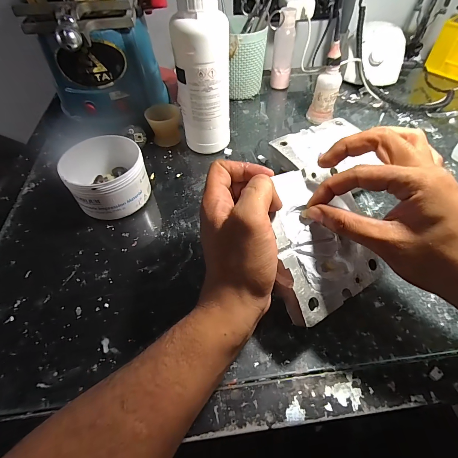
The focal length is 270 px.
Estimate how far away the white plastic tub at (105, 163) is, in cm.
33.6
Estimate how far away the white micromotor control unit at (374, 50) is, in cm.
54.5
